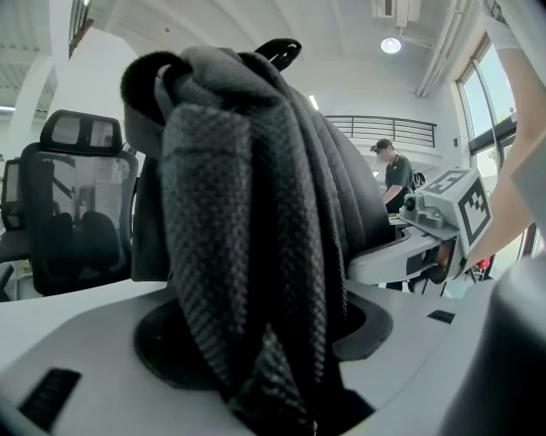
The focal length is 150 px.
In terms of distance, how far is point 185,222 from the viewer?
0.201 feet

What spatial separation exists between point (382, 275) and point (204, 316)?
14.7 centimetres

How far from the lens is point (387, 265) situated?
0.387ft

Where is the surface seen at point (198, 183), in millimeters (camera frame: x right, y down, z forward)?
(-33, -15, 61)

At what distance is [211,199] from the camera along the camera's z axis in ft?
0.21

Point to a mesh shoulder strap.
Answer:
(244, 251)

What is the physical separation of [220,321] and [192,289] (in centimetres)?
2.0

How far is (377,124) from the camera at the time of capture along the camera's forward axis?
3281 mm

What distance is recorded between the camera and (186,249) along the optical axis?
0.06m

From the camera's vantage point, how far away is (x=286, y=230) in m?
0.08

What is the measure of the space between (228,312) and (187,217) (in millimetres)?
49

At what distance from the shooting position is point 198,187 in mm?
61

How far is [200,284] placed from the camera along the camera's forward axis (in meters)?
0.06

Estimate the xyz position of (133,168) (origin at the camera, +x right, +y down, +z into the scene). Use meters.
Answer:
(-0.598, -0.200, 0.468)
